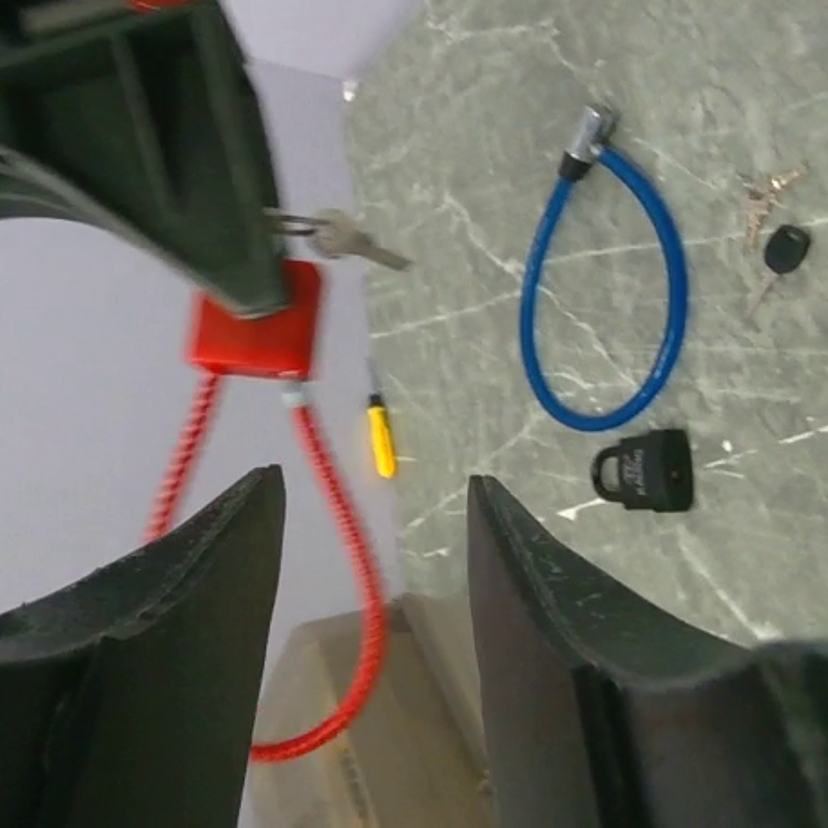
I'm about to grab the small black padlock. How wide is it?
roughly 5.1 cm

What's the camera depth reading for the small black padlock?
roughly 54.5 cm

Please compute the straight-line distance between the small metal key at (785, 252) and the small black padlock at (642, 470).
roughly 16.9 cm

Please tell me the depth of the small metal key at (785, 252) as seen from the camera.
roughly 48.3 cm

